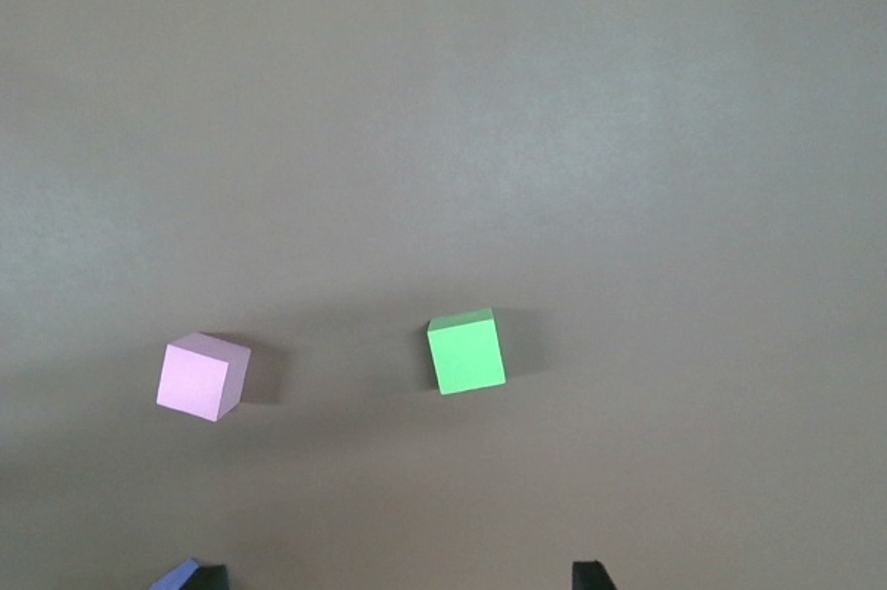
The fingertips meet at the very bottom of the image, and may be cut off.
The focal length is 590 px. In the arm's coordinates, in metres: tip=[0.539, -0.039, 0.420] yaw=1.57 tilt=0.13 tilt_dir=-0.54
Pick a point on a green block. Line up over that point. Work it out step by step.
Green block: pixel (466, 355)
Going straight down, the gripper lands at: (452, 335)
Gap right in the image ≈ 0.012 m
Gap up in the image ≈ -0.018 m
Image right, in the arm's axes = (cos(yaw), sin(yaw)) = (cos(1.57), sin(1.57)) = (0.001, 1.000)
Image up, in the arm's axes = (-sin(yaw), cos(yaw)) = (-1.000, 0.001)
Move = gap right * image right + gap up * image up = 0.012 * (0.001, 1.000) + (-0.018) * (-1.000, 0.001) = (0.018, 0.012) m
New position = tip + move = (0.539, -0.039) + (0.018, 0.012) = (0.557, -0.027) m
Distance to move = sqrt(0.018^2 + 0.012^2) = 0.022 m
Lined up before the move (within 0.02 m)? 0.022 >= 0.02, so no
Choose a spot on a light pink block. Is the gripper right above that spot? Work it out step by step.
Light pink block: pixel (205, 367)
Going straight down, the gripper lands at: (452, 335)
Gap right in the image ≈ -0.226 m
Gap up in the image ≈ -0.029 m
Image right, in the arm's axes = (cos(yaw), sin(yaw)) = (cos(1.57), sin(1.57)) = (0.001, 1.000)
Image up, in the arm's axes = (-sin(yaw), cos(yaw)) = (-1.000, 0.001)
Move = gap right * image right + gap up * image up = -0.226 * (0.001, 1.000) + (-0.029) * (-1.000, 0.001) = (0.029, -0.226) m
New position = tip + move = (0.539, -0.039) + (0.029, -0.226) = (0.568, -0.265) m
Distance to move = sqrt(0.029^2 + (-0.226)^2) = 0.228 m
Lined up (within 0.02 m)? 0.228 >= 0.02, so no
